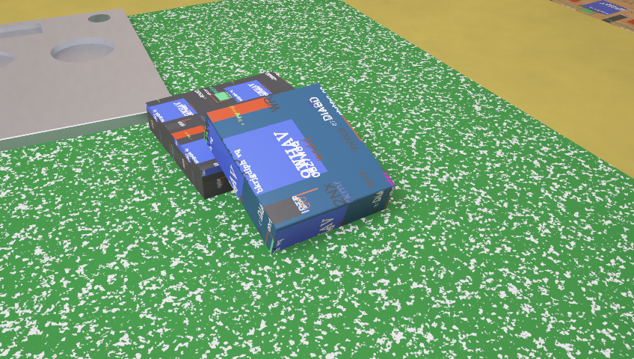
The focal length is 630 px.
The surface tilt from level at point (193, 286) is 0°.
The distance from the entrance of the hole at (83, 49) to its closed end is 6 mm.
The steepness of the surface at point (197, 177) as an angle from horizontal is 90°.
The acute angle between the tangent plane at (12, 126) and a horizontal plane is 0°.
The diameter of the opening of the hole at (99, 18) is 20 mm.
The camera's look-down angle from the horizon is 35°.
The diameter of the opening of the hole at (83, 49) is 49 mm.
